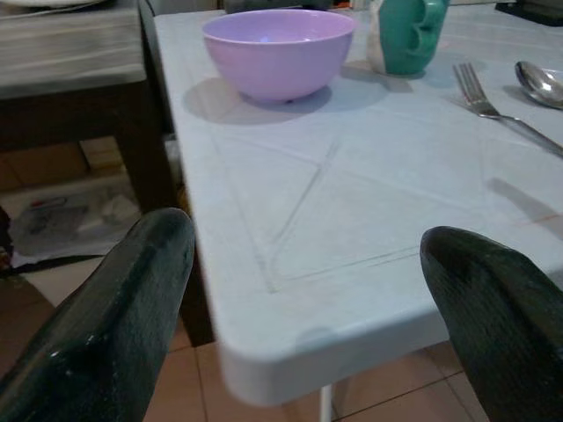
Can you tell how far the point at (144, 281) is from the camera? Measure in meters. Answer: about 0.068 meters
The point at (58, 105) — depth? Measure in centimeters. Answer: about 43.9 centimeters
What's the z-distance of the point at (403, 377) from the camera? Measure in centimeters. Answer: about 84.1 centimeters
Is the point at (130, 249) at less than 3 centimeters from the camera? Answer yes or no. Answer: no
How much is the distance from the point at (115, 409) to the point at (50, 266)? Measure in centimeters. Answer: about 96.9 centimeters
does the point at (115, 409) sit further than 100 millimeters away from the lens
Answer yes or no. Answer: no
